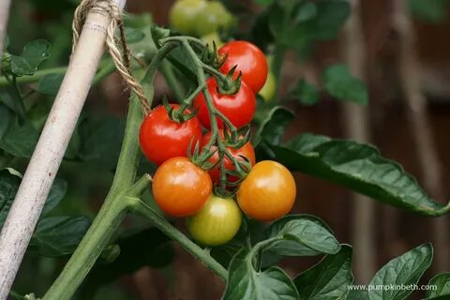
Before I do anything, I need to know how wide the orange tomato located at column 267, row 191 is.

roughly 2.9 centimeters

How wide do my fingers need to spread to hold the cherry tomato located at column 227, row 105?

Probably around 3.0 centimeters.

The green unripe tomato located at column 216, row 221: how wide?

That'd be about 2.7 centimeters.

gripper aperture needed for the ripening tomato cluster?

Somewhere near 7.1 centimeters.

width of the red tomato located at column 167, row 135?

It measures about 3.0 centimeters.

